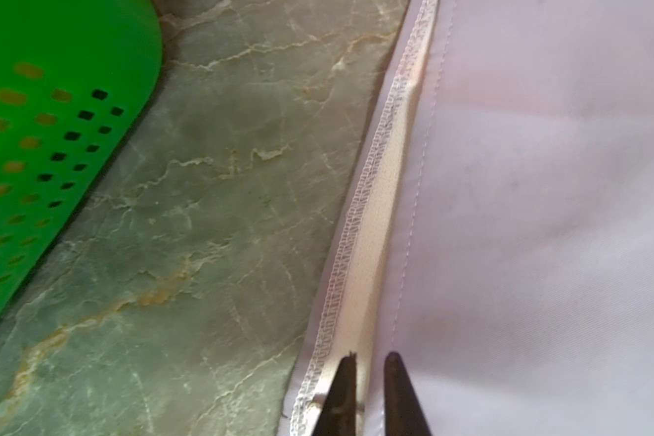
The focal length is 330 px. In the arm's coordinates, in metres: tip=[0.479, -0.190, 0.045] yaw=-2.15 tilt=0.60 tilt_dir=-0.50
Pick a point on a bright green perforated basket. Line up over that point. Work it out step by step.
Bright green perforated basket: pixel (3, 94)
Going straight down, the gripper lands at: (375, 340)
Error right in the image ≈ -0.084 m
Error up in the image ≈ 0.068 m
Image right, in the arm's axes = (cos(yaw), sin(yaw)) = (cos(-2.15), sin(-2.15)) = (-0.547, -0.837)
Image up, in the arm's axes = (-sin(yaw), cos(yaw)) = (0.837, -0.547)
Move = error right × image right + error up × image up = -0.084 × (-0.547, -0.837) + 0.068 × (0.837, -0.547) = (0.103, 0.033) m
Target = tip + move = (0.479, -0.190) + (0.103, 0.033) = (0.582, -0.157) m
Distance to move = √(0.103² + 0.033²) = 0.108 m
Lined up already (within 0.02 m)? 0.108 ≥ 0.02, so no
